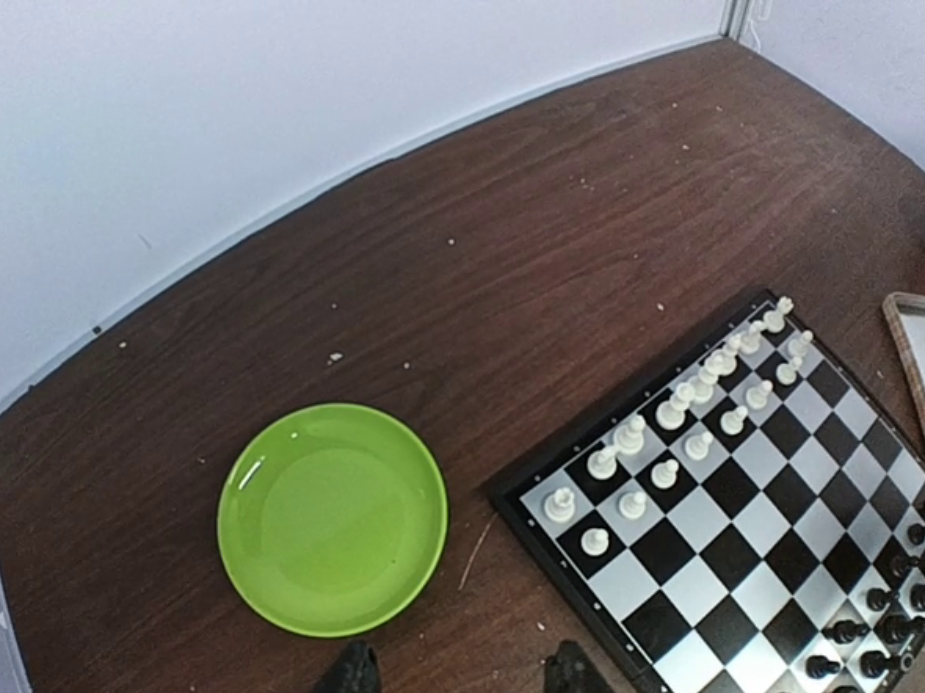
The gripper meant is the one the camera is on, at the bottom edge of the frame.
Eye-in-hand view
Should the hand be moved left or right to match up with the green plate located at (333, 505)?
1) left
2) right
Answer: 1) left
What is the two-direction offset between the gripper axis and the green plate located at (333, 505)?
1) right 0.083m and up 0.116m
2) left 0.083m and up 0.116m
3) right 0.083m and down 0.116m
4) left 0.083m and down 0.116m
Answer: 4) left 0.083m and down 0.116m
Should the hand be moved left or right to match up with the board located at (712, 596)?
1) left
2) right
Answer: 2) right
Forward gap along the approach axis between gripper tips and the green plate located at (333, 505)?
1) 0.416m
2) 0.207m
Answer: 2) 0.207m
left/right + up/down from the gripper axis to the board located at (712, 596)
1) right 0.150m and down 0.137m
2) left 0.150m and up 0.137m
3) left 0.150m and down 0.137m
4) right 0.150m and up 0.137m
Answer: 1) right 0.150m and down 0.137m
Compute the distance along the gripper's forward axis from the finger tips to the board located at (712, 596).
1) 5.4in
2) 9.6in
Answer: 1) 5.4in
